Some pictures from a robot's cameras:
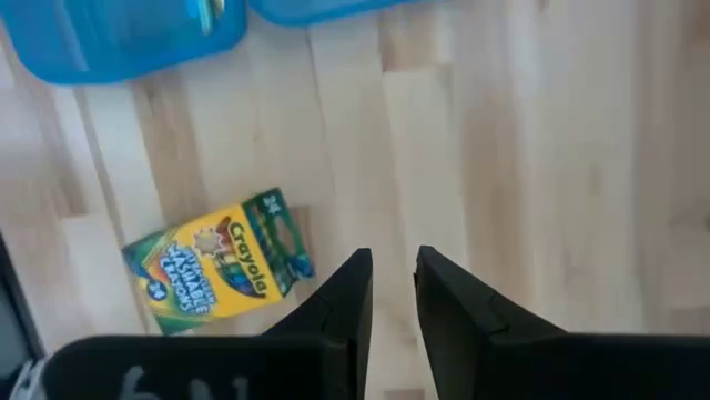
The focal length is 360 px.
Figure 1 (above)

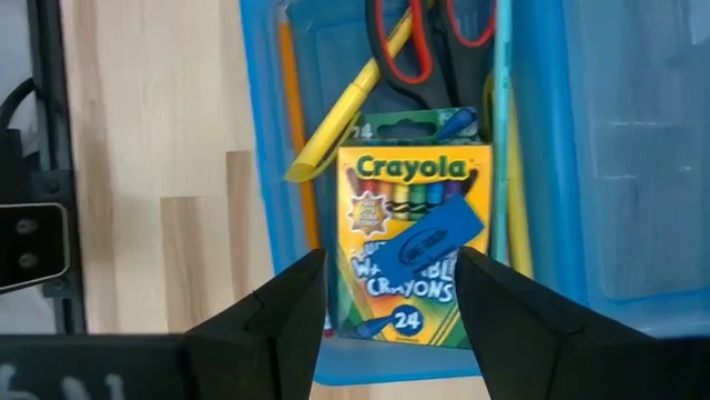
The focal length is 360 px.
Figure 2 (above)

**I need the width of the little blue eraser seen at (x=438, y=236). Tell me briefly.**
Roughly 0.020 meters.

